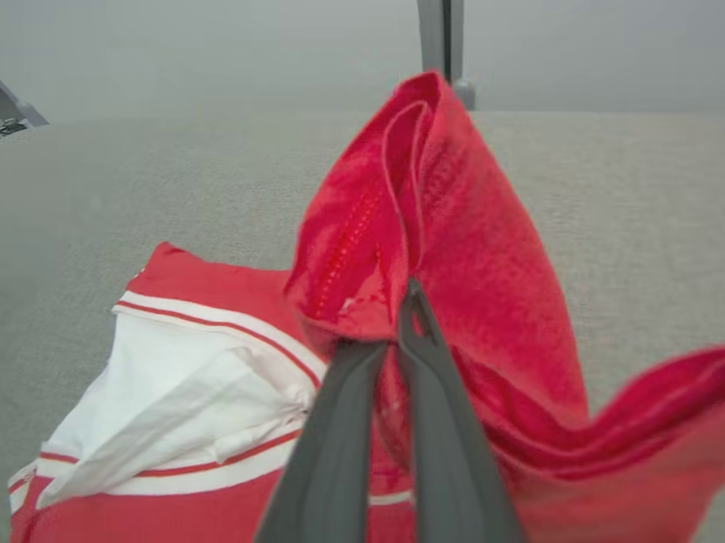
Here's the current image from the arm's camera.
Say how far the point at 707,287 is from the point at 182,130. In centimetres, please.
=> 49.7
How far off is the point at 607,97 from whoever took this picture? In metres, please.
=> 0.530
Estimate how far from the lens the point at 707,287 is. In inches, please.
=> 7.7
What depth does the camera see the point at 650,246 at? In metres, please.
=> 0.218
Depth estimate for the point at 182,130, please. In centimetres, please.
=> 42.8
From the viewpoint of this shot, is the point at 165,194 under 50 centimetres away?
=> Yep.
